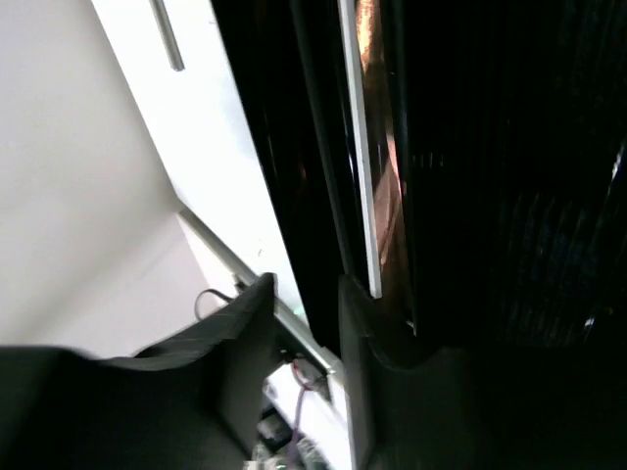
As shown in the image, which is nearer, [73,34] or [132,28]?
[132,28]

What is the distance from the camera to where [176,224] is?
0.67 metres

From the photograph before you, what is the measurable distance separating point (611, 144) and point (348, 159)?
0.12 metres

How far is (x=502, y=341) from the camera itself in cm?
16.5

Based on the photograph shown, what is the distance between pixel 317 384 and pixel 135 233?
384 millimetres

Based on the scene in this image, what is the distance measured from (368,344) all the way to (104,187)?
58.8 centimetres

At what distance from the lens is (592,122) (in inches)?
3.80

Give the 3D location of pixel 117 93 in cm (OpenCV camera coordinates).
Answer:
(-27.4, -18.5, 50.8)

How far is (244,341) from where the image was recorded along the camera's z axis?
0.277 feet

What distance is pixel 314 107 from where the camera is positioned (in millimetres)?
174

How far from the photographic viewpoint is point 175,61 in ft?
1.02

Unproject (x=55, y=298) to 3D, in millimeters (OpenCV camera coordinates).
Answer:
(-412, 102, 587)

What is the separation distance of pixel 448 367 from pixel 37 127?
58.6 centimetres

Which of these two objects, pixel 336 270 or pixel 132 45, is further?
pixel 132 45

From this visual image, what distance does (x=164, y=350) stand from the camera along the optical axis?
0.07m

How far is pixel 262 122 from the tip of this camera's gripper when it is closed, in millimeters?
67

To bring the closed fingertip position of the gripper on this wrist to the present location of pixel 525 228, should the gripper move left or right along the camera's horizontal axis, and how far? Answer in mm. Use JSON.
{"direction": "right", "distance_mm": 74}

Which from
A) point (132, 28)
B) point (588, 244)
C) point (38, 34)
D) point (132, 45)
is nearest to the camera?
point (588, 244)

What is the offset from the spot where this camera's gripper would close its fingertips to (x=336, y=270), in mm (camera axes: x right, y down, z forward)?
(14, 4, 77)

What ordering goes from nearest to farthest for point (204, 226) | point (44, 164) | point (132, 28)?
point (132, 28), point (44, 164), point (204, 226)

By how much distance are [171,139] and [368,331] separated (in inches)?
17.45

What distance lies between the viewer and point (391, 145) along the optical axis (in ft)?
0.55

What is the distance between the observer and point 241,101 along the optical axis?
0.15m

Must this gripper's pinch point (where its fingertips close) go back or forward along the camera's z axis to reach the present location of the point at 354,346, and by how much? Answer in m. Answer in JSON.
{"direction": "back", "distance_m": 0.071}

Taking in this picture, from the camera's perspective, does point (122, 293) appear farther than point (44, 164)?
Yes

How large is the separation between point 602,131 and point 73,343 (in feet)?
2.52

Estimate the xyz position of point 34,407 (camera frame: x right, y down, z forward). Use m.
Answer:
(-0.023, 0.014, 0.031)
